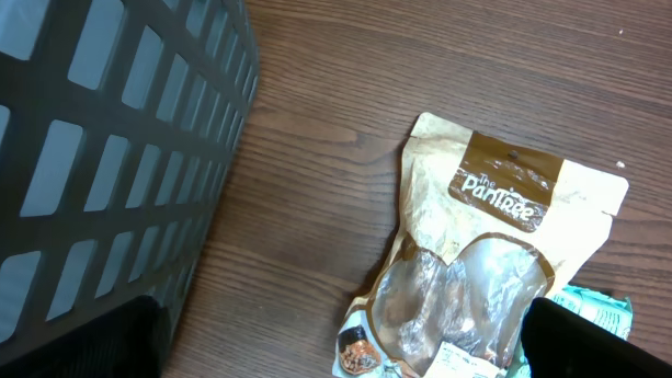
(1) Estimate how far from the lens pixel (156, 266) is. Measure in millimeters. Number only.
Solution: 209
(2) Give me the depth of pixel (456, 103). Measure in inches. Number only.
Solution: 12.0
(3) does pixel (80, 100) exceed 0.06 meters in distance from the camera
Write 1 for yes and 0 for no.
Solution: 1
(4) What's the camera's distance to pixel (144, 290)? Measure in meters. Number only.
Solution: 0.199
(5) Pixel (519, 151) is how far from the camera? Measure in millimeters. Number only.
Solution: 290
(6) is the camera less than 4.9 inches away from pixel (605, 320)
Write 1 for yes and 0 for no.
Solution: 0
